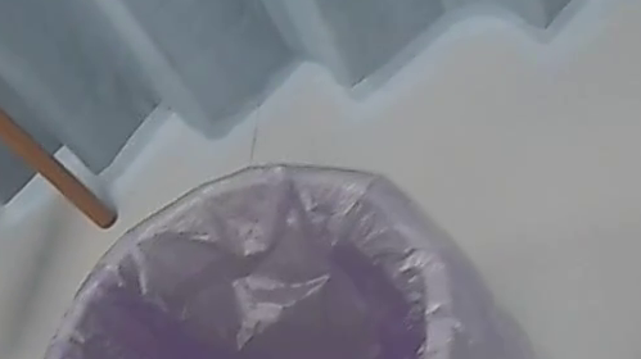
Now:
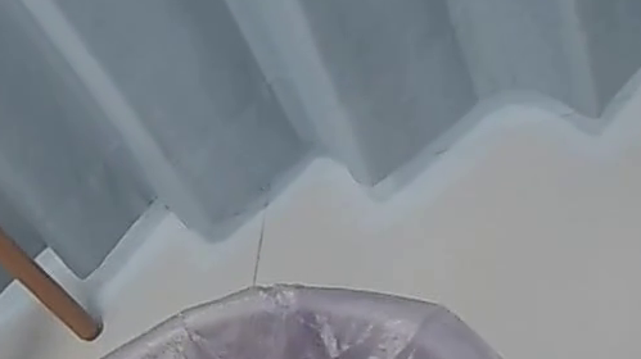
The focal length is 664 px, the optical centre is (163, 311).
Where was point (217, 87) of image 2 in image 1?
[214, 2]
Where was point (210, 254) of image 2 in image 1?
[209, 148]
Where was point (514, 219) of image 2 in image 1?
[472, 115]
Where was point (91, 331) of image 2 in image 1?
[107, 219]
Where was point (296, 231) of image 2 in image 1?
[285, 127]
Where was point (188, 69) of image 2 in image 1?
out of view
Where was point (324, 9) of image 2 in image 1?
out of view
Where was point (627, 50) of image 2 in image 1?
out of view
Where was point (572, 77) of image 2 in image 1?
out of view
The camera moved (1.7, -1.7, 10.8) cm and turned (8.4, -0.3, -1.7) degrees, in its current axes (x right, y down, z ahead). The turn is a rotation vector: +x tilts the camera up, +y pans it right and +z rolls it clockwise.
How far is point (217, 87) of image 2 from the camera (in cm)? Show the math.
In image 1: (214, 2)
Lens distortion: too large to triangulate
Depth by eye: about 64.3 cm
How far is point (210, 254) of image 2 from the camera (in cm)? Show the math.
In image 1: (209, 148)
Lens distortion: small
Without the rotation = (209, 148) rotated by (-8.4, 0.3, 1.7) degrees = (215, 250)
Shift in x = 215 - 210 = 5 px, too small to triangulate
Depth by eye: about 73.3 cm
